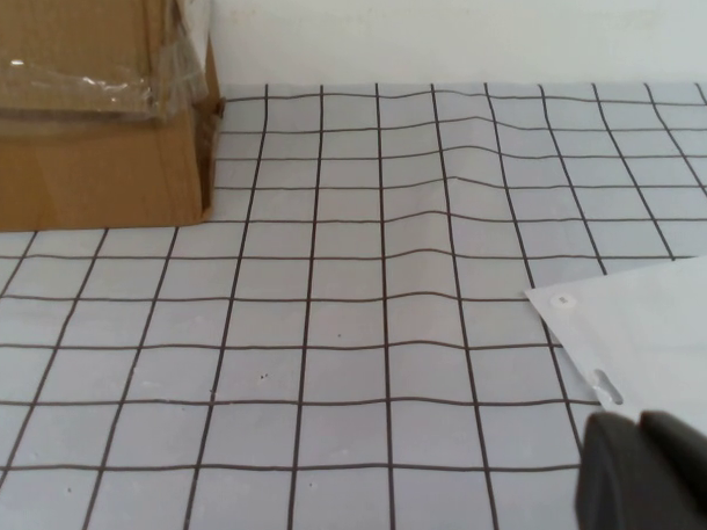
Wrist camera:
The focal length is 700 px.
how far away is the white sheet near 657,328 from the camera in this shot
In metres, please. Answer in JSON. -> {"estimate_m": 0.436}
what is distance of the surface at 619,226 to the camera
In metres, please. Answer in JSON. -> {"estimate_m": 0.511}
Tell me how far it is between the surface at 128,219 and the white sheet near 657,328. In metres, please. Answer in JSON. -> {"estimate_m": 0.357}
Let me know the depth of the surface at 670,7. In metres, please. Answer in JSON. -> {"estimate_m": 0.613}
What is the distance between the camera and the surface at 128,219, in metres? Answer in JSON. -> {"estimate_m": 0.494}
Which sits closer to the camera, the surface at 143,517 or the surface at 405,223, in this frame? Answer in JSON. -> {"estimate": "surface at 143,517"}
